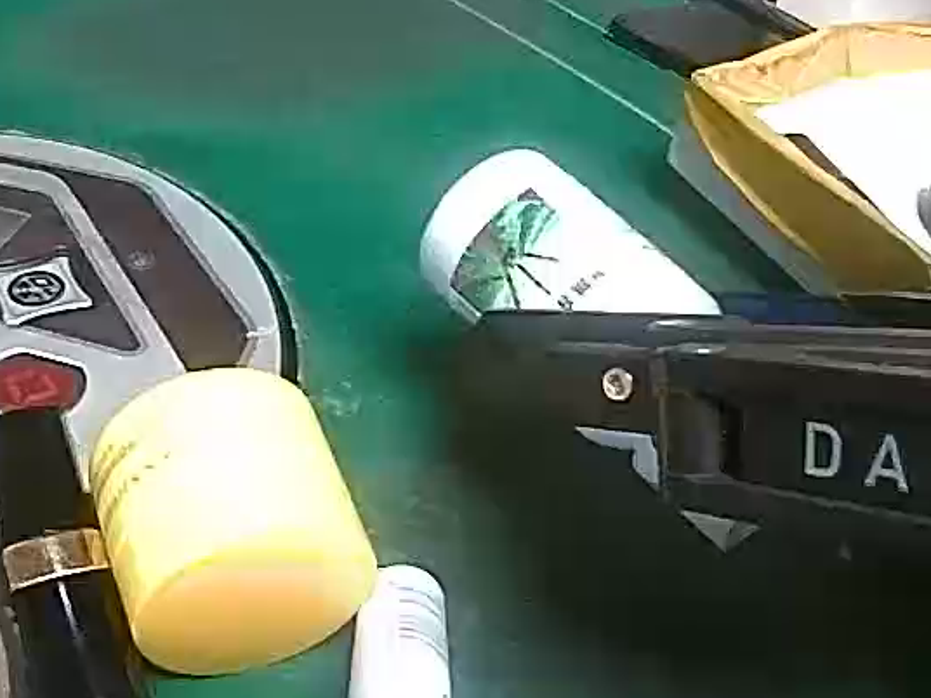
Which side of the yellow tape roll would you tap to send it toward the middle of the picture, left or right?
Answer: left
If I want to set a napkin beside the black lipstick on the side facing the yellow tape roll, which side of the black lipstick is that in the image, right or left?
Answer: right
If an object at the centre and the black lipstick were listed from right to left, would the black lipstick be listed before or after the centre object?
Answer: after
